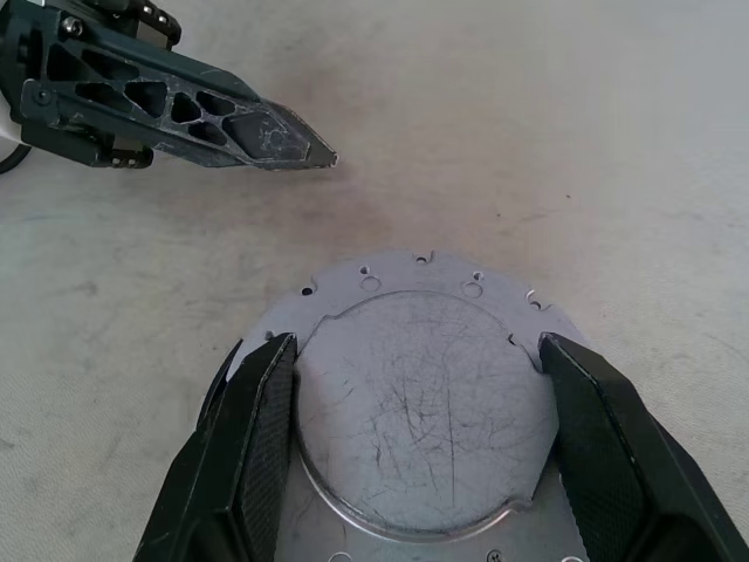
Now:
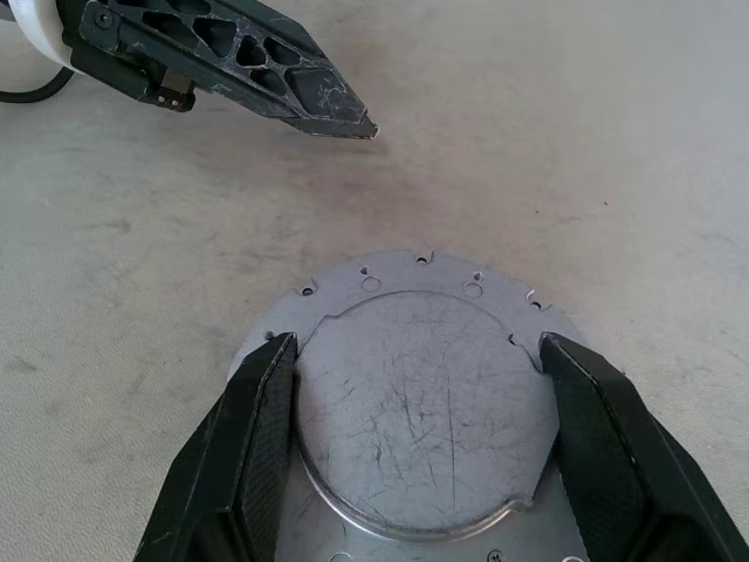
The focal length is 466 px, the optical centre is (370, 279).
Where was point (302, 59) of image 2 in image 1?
[237, 106]
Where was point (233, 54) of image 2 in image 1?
[168, 113]
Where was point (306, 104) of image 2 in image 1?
[248, 150]
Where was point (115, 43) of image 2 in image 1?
[56, 117]
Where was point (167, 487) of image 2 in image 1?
on the gripper
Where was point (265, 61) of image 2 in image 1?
[200, 115]
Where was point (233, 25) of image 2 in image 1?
[163, 84]
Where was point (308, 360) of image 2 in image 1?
moved
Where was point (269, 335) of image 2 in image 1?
on the gripper
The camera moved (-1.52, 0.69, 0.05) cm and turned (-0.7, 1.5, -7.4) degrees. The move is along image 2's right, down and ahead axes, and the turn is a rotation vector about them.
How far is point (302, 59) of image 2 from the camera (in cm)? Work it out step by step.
Match in image 1: (237, 106)
Lens distortion: small
Corrected for the turn = (237, 106) rotated by (0.7, -1.5, 7.4) degrees = (247, 82)
Parallax in x = 247 - 302 = -55 px
Pixels from centre = 247 - 370 = -123 px
Depth = (focal length · move right - pixels from centre · move ahead) / parallax = (466 · (-1.52) - (-123) · 0.05) / (-55) = (-708.32 - (-6.15)) / (-55) = -702.17 / (-55) = 12.8 cm
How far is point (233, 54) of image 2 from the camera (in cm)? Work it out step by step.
Match in image 1: (168, 113)
Lens distortion: small
Corrected for the turn = (168, 113) rotated by (0.7, -1.5, 7.4) degrees = (176, 79)
Parallax in x = 176 - 233 = -57 px
Pixels from centre = 176 - 370 = -194 px
Depth = (focal length · move right - pixels from centre · move ahead) / parallax = (466 · (-1.52) - (-194) · 0.05) / (-57) = (-708.32 - (-9.7)) / (-57) = -698.62 / (-57) = 12.3 cm
